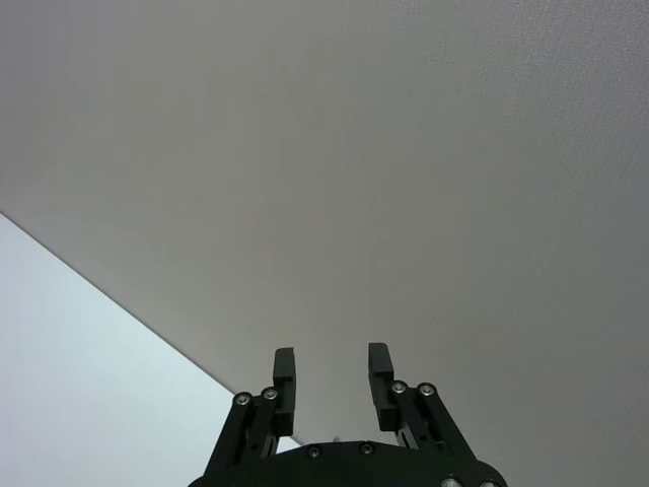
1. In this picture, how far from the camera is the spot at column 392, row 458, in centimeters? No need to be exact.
About 10 centimeters
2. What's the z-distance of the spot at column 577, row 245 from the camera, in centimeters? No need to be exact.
About 18 centimeters
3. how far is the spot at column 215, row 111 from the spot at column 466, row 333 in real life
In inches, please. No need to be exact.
About 9 inches
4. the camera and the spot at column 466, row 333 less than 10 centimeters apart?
Nope
